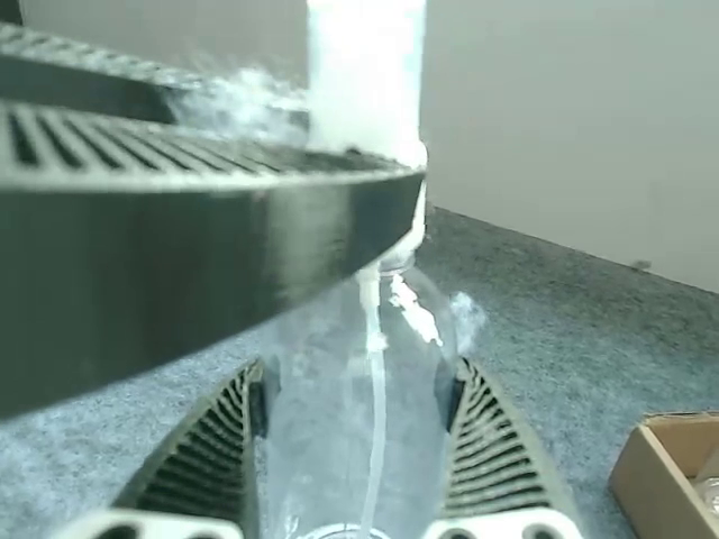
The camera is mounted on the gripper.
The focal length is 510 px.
<question>Tell me the distance from the viewpoint to the spot at (675, 238). Give it in m. No need to be exact.</question>
<answer>0.39 meters</answer>
<question>Depth of the spot at (653, 279) from the viewer? Give it in m. No need to be exact.</question>
<answer>0.40 meters</answer>
<question>What's the z-distance of the spot at (672, 510) from the camera? Give it in m. No need to be exact.</question>
<answer>0.20 meters</answer>
